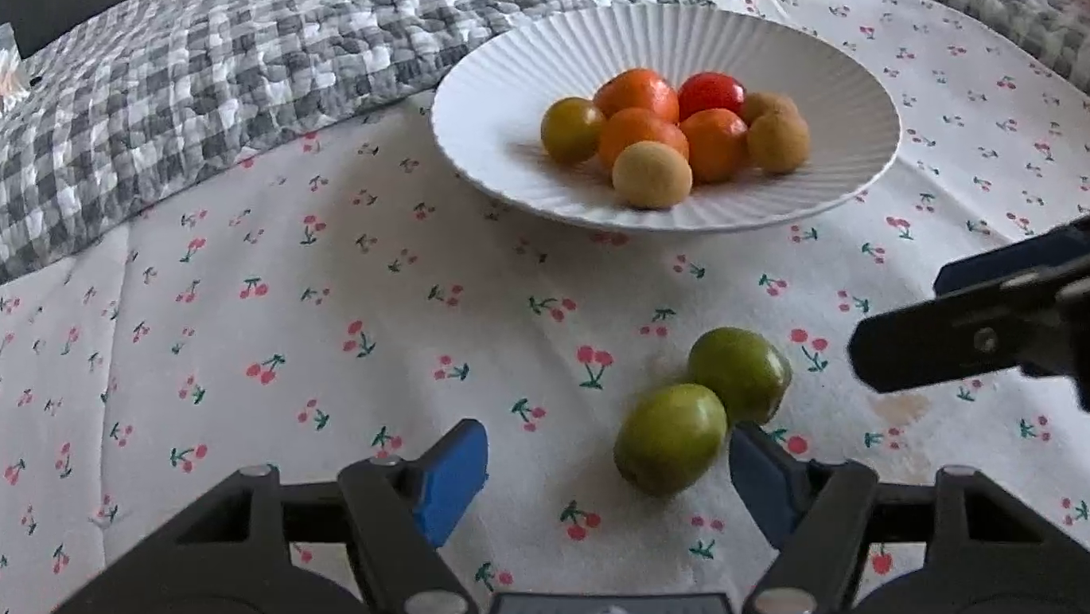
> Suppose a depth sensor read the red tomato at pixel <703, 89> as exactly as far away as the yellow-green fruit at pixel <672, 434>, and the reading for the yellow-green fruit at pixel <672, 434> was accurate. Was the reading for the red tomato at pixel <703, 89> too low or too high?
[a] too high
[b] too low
b
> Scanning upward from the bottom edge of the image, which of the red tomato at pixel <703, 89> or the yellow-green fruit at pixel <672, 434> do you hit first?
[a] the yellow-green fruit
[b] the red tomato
a
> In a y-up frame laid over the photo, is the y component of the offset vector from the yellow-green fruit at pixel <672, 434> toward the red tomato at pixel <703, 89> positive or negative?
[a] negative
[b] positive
b
